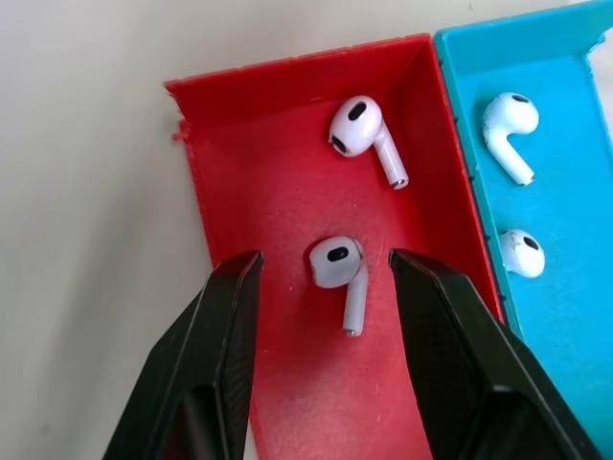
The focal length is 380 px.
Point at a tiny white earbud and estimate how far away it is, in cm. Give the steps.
Location: (522, 253)
Edge pixels: (522, 230), (522, 275)
Size in pixels = 275 - 230 = 45 px
Real size ≈ 1.8 cm
Distance = focal length · real size / size in pixels = 380 · 1.8 / 45 = 15.2 cm
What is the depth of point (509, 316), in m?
0.12
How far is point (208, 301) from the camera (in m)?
0.07
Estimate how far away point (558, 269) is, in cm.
15.7
